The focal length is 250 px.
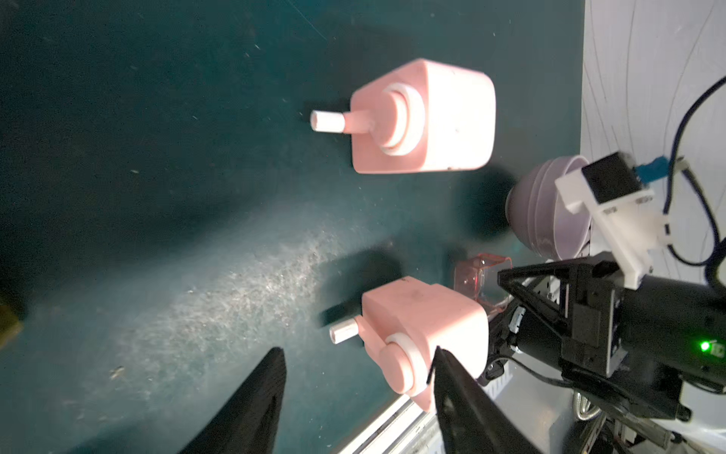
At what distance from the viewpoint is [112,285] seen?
4.92 inches

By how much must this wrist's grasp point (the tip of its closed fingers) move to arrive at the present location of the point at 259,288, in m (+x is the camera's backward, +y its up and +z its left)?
(-0.070, 0.010, 0.065)

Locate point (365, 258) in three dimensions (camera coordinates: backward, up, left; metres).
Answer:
(-0.210, -0.028, -0.006)

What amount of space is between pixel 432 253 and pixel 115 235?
23.4 centimetres

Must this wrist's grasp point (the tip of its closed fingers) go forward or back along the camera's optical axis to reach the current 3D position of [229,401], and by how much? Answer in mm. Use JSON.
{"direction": "back", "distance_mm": 27}

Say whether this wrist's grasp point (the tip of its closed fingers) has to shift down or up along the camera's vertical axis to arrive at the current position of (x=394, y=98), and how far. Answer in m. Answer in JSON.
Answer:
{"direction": "up", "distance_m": 0.107}

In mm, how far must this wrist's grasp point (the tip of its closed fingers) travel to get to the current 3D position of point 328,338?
112

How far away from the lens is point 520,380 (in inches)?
16.60

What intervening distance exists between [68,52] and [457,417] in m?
0.201

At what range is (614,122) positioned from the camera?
0.443 metres

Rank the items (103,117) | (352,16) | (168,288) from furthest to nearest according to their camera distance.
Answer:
1. (352,16)
2. (168,288)
3. (103,117)

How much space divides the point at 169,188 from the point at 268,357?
102mm

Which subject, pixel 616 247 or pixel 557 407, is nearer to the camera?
pixel 616 247

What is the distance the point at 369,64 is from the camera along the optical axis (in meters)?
0.191

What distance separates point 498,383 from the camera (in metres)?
0.368

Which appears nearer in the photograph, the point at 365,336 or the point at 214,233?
the point at 214,233

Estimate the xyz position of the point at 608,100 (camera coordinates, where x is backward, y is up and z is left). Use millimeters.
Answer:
(-437, 196, -432)

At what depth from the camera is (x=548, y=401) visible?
0.512m

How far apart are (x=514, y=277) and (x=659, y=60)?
16.86 inches

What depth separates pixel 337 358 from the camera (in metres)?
0.206

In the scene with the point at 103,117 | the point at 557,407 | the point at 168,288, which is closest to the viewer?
the point at 103,117

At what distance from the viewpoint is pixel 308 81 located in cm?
16.8

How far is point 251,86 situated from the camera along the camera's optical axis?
150 mm

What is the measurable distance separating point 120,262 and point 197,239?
34 millimetres

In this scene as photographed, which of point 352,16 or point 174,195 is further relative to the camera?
point 352,16

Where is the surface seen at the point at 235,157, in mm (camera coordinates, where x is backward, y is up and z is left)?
(-149, 36, 72)

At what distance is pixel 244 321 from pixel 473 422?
142mm
